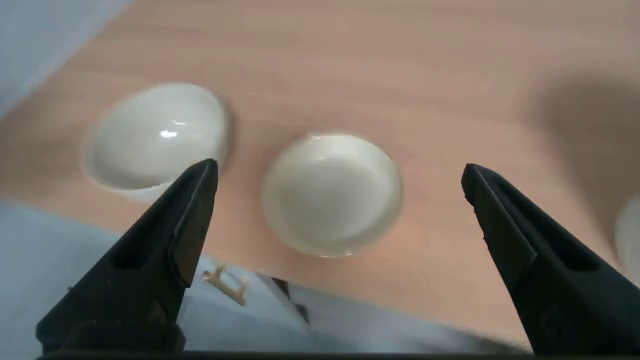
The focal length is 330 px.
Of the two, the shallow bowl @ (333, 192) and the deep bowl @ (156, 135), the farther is the deep bowl.
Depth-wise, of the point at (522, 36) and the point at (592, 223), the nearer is the point at (592, 223).
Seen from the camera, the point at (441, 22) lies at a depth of 491 mm.
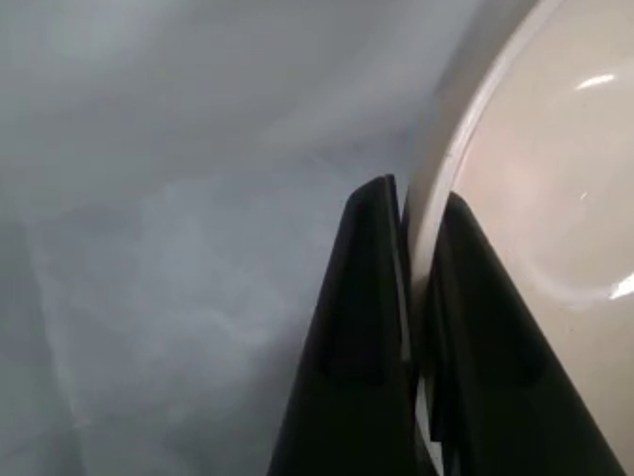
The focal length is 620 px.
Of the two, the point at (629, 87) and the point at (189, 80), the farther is the point at (189, 80).
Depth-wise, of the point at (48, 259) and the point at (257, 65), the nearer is the point at (257, 65).
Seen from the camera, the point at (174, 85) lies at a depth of 327 mm.
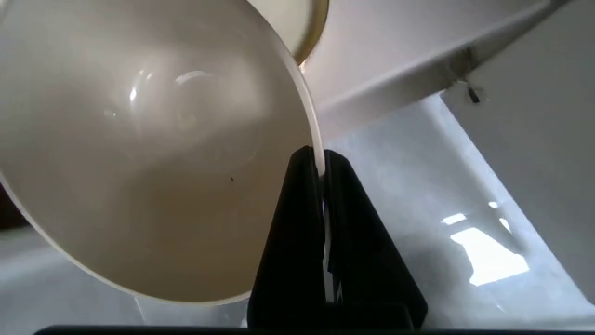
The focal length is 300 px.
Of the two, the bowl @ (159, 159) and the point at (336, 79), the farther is the point at (336, 79).
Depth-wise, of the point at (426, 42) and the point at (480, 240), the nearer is the point at (426, 42).
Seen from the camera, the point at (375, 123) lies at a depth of 626 mm.
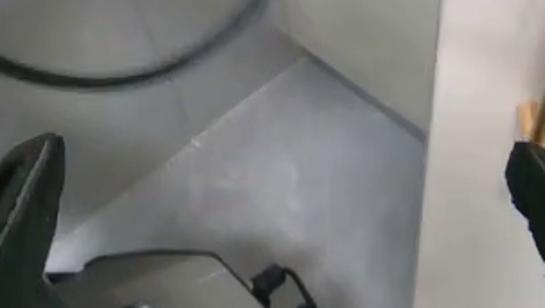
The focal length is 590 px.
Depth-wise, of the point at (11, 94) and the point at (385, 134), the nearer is the point at (11, 94).
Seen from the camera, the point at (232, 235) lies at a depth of 919 mm.
